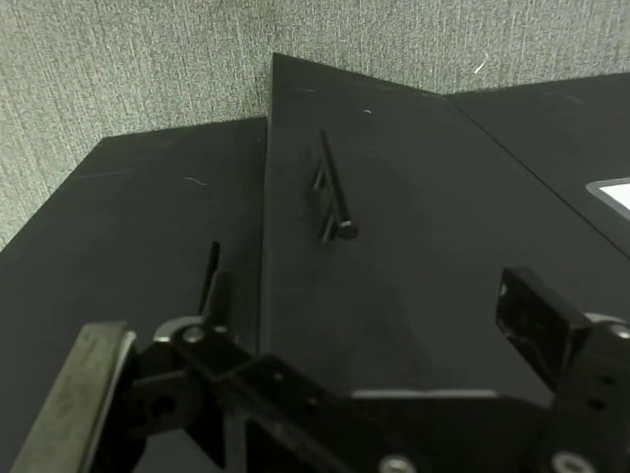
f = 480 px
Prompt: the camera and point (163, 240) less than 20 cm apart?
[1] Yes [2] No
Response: 2

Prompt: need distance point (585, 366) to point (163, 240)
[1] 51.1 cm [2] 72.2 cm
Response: 1

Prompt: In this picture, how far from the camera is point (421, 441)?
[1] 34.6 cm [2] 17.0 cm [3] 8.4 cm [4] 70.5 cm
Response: 3

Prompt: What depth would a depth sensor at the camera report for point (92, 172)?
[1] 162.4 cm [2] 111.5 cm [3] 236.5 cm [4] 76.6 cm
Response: 4

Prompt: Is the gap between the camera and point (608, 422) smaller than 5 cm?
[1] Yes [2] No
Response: 2

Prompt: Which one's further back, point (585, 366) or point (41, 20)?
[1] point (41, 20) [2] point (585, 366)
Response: 1

